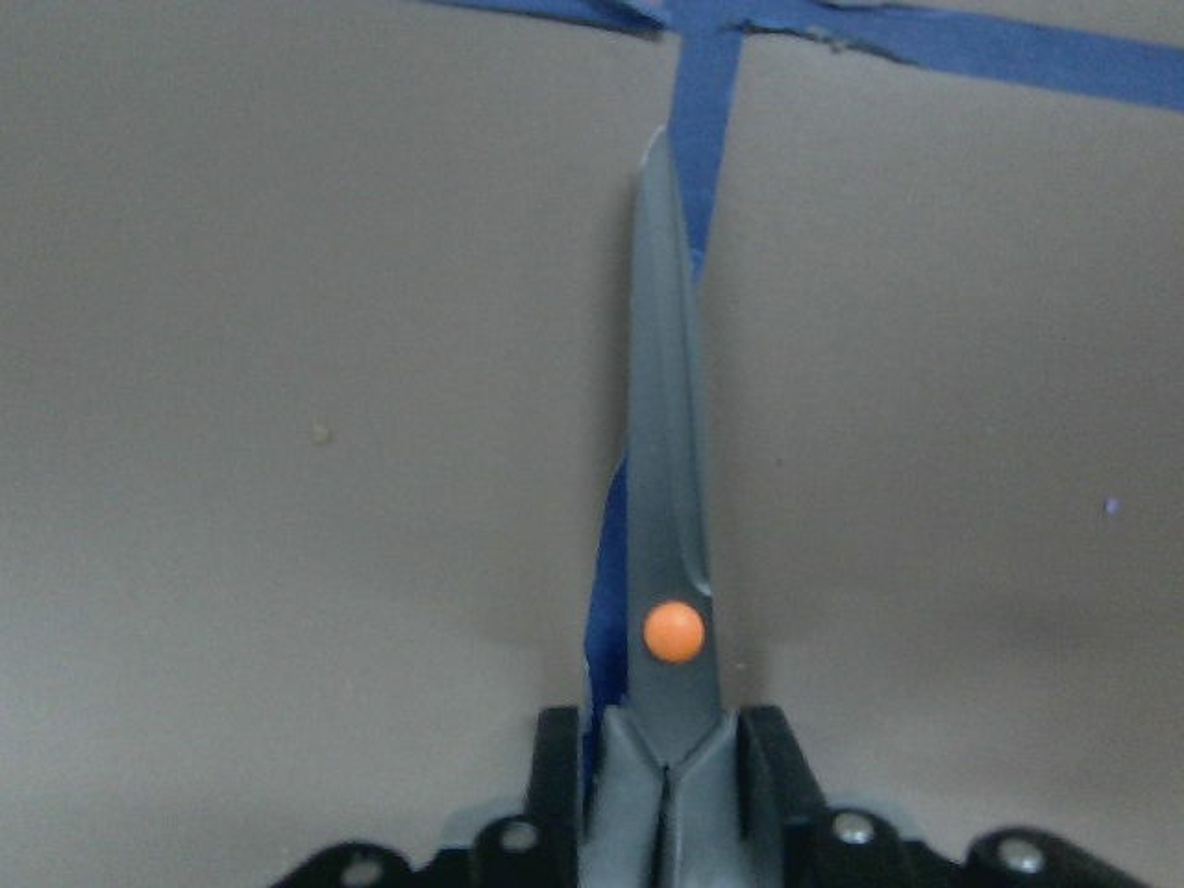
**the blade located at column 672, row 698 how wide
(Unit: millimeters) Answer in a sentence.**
The blade located at column 672, row 698 is approximately 12 mm in width.

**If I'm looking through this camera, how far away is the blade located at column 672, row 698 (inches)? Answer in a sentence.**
In this image, the depth of the blade located at column 672, row 698 is roughly 5.7 in.

